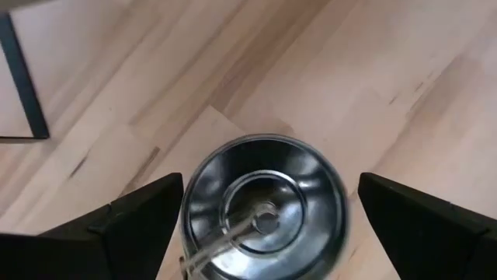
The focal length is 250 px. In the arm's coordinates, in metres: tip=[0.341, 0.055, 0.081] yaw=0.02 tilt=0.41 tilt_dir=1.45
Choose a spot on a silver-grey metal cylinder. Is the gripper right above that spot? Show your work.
Silver-grey metal cylinder: at (264, 206)
Spot straight below the gripper: (272, 185)
Gap right in the picture ≈ -0.004 m
Gap up in the picture ≈ -0.009 m
Picture right, in the arm's axes = (cos(yaw), sin(yaw)) = (cos(0.02), sin(0.02)) = (1.000, 0.020)
Picture up, in the arm's axes = (-sin(yaw), cos(yaw)) = (-0.020, 1.000)
Move = gap right × picture right + gap up × picture up = -0.004 × (1.000, 0.020) + (-0.009) × (-0.020, 1.000) = (-0.004, -0.009) m
Goal = tip + move = (0.341, 0.055) + (-0.004, -0.009) = (0.337, 0.046) m
Length of the move = √((-0.004)² + (-0.009)²) = 0.010 m
Lined up (within 0.02 m)? 0.010 < 0.02, so yes
